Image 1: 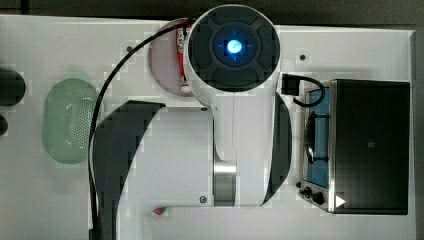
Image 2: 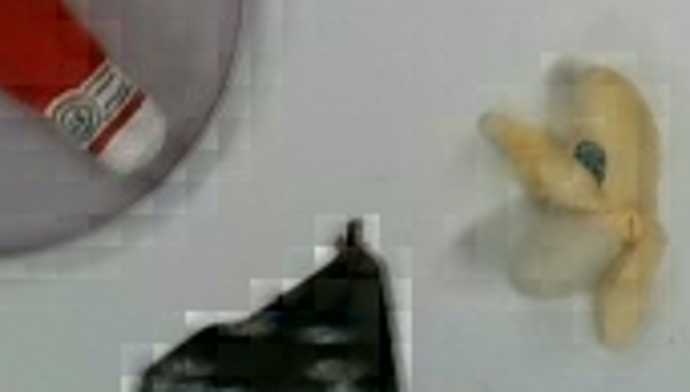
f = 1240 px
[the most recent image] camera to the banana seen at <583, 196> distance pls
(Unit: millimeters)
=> 576
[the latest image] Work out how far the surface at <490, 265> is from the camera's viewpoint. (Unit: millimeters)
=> 589
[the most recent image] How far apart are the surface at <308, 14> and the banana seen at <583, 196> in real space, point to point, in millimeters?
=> 151
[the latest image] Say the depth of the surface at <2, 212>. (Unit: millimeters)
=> 575
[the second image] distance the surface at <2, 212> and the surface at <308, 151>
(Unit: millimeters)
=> 144
